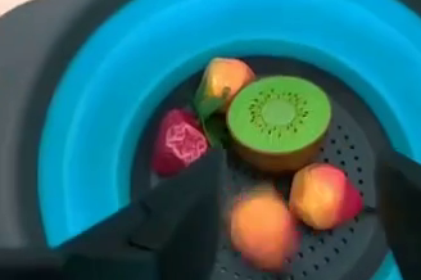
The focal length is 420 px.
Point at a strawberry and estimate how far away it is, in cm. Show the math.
Pixel: (179, 143)
Edges: (151, 154), (200, 125)
Span in the image = sqrt((200 - 151)^2 + (154 - 125)^2) = 57 px
Physical span: about 2.8 cm
Depth = focal length * physical span / span in the image = 420 * 2.8 / 57 = 20.6 cm
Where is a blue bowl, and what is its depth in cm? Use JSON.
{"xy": [84, 136], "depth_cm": 17.5}
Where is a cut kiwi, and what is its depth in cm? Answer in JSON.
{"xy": [277, 122], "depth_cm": 20.0}
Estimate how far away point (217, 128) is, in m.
0.21
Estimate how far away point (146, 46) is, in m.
0.20
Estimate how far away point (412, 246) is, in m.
0.09
